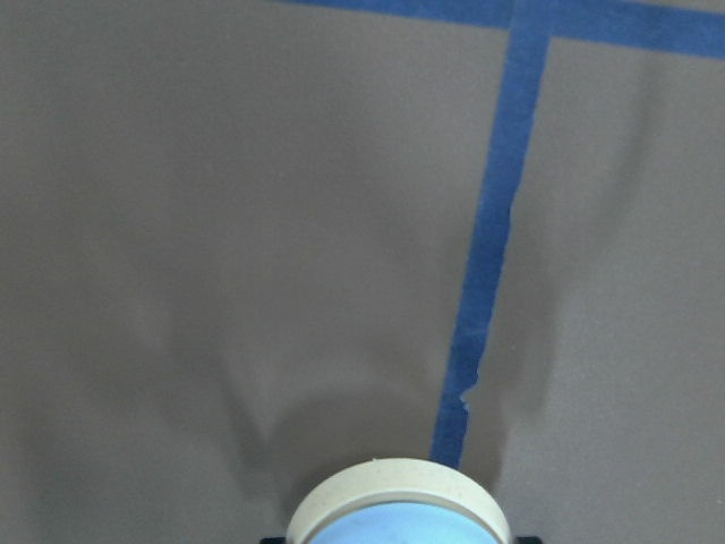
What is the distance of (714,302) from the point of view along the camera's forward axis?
145 mm

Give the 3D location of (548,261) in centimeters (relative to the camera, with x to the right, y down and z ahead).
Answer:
(5.1, -0.4, 14.3)

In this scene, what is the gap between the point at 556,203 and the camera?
13.9 cm

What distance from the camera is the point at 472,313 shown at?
0.487ft

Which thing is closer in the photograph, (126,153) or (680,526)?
(126,153)

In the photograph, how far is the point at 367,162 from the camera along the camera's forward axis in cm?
13.7

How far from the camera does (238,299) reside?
0.492 ft

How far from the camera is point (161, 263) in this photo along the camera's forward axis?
14.8 cm

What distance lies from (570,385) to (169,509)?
133mm

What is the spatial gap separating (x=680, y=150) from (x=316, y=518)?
0.131 meters

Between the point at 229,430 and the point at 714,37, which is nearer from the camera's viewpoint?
the point at 714,37

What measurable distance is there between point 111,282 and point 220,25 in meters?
0.076

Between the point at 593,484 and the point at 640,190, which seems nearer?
the point at 640,190

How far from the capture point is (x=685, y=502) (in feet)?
0.540

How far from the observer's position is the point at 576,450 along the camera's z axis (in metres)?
0.160

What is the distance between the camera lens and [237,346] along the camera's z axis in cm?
15.4

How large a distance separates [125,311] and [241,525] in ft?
0.264

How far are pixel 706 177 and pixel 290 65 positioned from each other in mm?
110

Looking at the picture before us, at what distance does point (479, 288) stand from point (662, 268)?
0.162 feet

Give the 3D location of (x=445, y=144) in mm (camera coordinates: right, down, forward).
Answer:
(21, -33, 135)

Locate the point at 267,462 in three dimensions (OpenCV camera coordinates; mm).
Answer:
(-30, 59, 166)
